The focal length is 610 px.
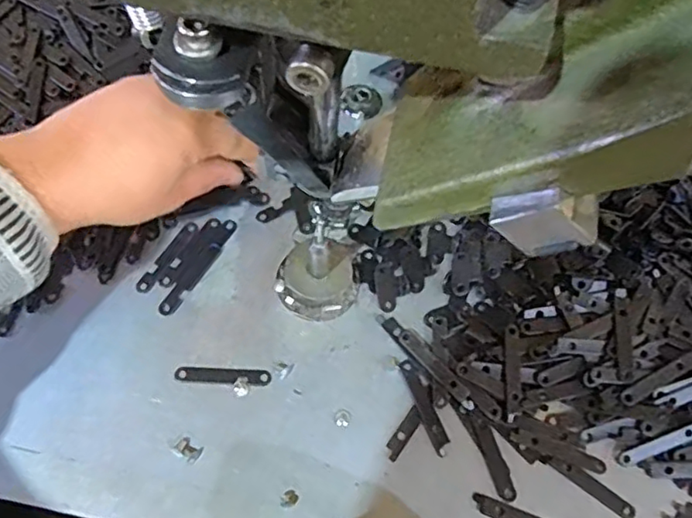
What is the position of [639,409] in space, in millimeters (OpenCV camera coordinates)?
(162, 83, 336)

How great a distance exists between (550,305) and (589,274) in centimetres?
3.3

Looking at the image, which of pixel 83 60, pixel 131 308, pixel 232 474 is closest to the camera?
pixel 232 474

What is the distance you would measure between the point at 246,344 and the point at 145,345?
2.22 inches

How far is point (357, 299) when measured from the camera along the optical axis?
0.358 meters

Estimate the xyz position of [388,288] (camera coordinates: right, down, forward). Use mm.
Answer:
(25, 18, 362)

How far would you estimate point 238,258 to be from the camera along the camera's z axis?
36.6cm

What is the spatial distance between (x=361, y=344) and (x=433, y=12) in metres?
0.248

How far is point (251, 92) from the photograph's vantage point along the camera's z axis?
7.93 inches

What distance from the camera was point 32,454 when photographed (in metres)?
0.318

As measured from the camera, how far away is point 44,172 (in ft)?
0.917

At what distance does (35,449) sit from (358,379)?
17.4cm

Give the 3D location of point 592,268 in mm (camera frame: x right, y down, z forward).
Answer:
(148, 6, 366)

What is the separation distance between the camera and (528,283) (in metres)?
0.364

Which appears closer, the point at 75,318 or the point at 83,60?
the point at 75,318

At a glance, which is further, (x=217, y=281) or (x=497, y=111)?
(x=217, y=281)

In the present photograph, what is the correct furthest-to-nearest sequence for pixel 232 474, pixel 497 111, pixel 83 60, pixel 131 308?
pixel 83 60
pixel 131 308
pixel 232 474
pixel 497 111

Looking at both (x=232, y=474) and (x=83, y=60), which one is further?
(x=83, y=60)

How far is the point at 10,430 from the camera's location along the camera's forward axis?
0.321 meters

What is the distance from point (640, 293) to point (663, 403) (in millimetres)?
63

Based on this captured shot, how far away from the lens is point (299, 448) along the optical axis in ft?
1.067

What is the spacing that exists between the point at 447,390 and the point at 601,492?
96mm

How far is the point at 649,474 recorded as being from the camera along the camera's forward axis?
32.7 cm
